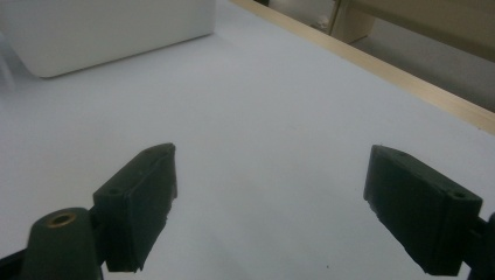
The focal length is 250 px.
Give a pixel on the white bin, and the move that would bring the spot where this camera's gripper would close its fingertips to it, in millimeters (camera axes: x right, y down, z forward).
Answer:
(105, 29), offset (-182, -142, 196)

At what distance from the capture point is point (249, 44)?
1.335 ft

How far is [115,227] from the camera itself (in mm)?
65

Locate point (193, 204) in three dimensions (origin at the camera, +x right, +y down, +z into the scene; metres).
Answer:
(-0.044, 0.054, 0.209)

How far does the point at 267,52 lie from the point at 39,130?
30.5 cm

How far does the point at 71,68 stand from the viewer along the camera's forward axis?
0.312 m

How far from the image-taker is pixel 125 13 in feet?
1.026

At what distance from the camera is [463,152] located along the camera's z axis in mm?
274

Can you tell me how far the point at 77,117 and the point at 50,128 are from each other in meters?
0.026

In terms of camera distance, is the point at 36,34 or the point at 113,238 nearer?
the point at 113,238

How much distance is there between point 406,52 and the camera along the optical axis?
1.969 metres

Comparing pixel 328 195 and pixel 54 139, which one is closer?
pixel 328 195

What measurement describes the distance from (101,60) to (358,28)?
212.9 centimetres

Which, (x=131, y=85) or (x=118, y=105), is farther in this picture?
(x=131, y=85)

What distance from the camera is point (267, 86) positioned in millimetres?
331

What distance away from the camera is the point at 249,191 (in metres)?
0.221

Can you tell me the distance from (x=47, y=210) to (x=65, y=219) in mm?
175

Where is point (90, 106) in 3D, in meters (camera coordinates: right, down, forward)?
(-0.174, -0.037, 0.280)
